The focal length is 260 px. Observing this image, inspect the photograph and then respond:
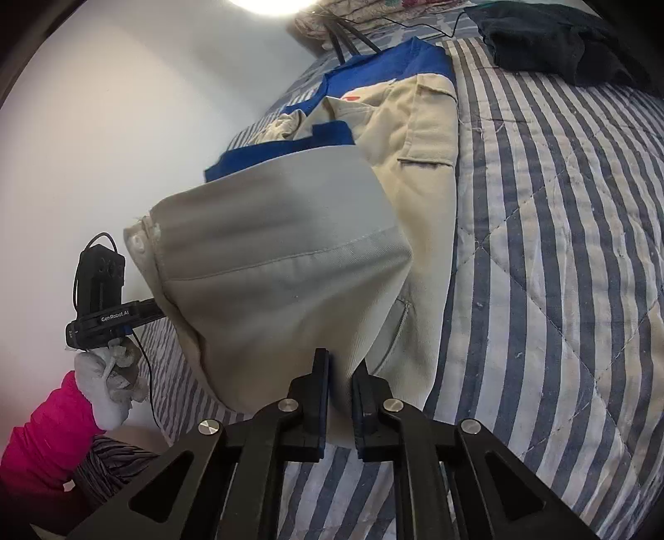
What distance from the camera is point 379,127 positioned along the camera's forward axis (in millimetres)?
207

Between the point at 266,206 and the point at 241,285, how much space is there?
0.04 m

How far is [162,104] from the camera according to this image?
1.461 feet

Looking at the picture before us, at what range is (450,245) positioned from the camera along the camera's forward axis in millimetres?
132

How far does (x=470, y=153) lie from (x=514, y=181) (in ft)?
0.15

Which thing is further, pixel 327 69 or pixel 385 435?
pixel 327 69

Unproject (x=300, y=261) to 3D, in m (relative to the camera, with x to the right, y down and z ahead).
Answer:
(-0.014, -0.011, 0.114)

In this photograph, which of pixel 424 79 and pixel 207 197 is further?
pixel 424 79

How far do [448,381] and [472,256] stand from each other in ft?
0.24

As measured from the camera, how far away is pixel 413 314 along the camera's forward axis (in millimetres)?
131

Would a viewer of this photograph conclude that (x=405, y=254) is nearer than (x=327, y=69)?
Yes

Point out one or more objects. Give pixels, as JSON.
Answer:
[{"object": "bright pink sleeve", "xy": [42, 436]}]

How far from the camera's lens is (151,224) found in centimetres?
10.8

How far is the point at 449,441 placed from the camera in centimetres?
6.2

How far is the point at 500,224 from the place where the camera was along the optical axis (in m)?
0.13

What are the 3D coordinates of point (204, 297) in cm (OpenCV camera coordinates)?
(-6.4, 0.6, 11.8)

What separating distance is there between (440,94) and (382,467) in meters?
0.30

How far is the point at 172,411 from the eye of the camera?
0.904 feet
